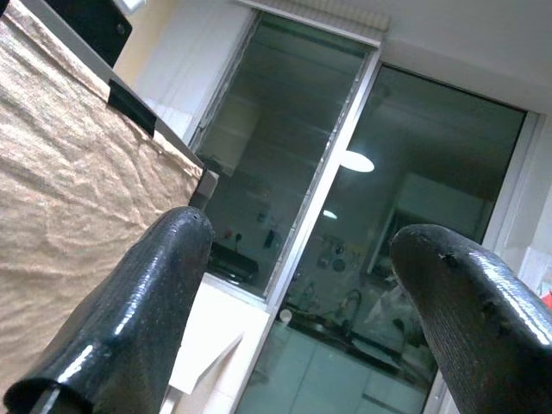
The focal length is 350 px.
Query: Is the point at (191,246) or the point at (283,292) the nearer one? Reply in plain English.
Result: The point at (191,246) sits closer.
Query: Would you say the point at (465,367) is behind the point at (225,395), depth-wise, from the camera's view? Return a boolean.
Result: False
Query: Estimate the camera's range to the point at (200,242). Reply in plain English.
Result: Somewhere near 92mm.
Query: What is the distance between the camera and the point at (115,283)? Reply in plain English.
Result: About 63mm.
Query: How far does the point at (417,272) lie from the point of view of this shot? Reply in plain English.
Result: It's about 89mm away.
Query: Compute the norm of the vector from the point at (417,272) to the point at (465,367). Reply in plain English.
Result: About 24mm, straight-line.
